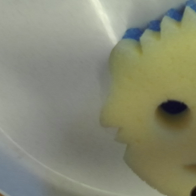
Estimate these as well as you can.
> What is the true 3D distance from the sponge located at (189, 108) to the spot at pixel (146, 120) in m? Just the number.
0.02
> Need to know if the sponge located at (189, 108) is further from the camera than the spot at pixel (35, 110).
No
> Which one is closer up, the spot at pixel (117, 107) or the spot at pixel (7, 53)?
spot at pixel (117, 107)
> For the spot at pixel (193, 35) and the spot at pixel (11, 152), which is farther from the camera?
spot at pixel (11, 152)
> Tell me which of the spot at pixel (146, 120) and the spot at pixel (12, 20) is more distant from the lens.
spot at pixel (12, 20)
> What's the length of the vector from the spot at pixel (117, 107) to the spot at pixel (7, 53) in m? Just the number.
0.08
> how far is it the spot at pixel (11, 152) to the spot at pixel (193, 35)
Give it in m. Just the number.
0.15
